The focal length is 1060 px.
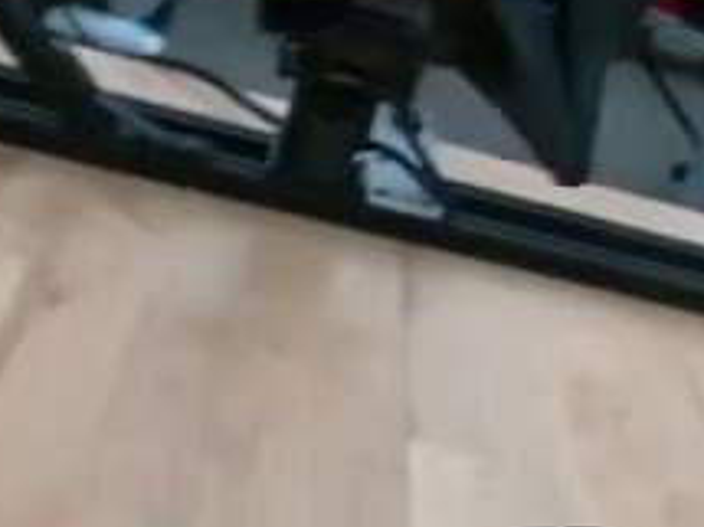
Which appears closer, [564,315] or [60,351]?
[60,351]

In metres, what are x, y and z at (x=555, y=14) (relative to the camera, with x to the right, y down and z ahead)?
(0.062, -0.075, 0.327)

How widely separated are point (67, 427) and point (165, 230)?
0.187m

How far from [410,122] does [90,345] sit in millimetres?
291

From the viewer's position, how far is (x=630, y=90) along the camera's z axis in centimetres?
400.4

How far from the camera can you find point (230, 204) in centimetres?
67.1

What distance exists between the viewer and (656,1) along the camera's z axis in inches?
14.12

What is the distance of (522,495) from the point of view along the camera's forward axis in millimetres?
489

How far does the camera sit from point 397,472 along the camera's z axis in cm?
48.2

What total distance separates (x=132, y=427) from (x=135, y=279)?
0.121 meters

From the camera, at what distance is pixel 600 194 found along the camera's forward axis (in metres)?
0.834

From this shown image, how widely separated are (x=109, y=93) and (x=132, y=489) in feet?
1.143

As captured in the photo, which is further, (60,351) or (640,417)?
(640,417)

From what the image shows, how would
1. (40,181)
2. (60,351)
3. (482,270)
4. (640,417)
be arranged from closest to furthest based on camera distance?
(60,351), (640,417), (40,181), (482,270)

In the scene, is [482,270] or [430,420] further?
[482,270]

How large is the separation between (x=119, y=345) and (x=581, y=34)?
0.288 metres

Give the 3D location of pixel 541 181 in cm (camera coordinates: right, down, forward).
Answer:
(14.6, -6.1, 81.1)

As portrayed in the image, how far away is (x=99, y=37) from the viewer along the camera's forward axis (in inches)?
102.49

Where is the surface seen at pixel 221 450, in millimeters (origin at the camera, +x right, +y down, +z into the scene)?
(-57, 82, 467)

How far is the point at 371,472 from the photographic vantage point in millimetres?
478

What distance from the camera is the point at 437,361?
571 millimetres

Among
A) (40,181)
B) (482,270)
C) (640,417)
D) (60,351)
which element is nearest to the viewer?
(60,351)

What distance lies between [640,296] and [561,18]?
40.9cm
